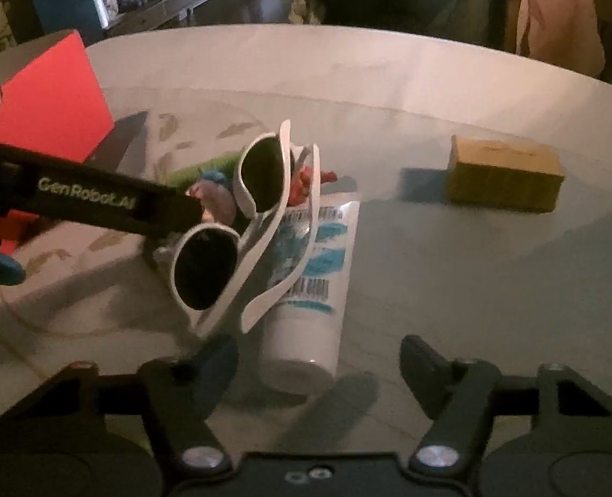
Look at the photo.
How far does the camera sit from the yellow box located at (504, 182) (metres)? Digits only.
0.212
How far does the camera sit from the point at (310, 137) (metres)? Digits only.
0.289
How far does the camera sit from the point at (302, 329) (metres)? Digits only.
0.155
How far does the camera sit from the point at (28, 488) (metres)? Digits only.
0.041
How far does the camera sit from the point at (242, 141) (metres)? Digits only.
0.297
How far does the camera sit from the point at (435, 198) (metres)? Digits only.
0.237
